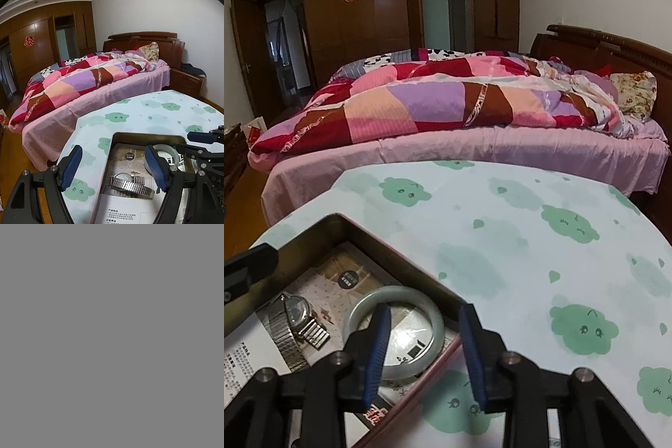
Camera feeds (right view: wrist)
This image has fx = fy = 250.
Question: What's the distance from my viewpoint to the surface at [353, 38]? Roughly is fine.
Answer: The photo places the surface at [353, 38] at a depth of 2.21 m.

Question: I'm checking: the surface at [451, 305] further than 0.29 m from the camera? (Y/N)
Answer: N.

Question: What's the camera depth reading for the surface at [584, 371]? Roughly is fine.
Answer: The z-distance from the camera to the surface at [584, 371] is 0.06 m.

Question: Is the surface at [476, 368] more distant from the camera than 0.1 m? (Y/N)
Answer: N.

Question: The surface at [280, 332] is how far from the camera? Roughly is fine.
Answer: In this image, the depth of the surface at [280, 332] is roughly 0.14 m.

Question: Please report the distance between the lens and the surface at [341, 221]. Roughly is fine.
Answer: From where the picture was taken, the surface at [341, 221] is about 0.20 m away.

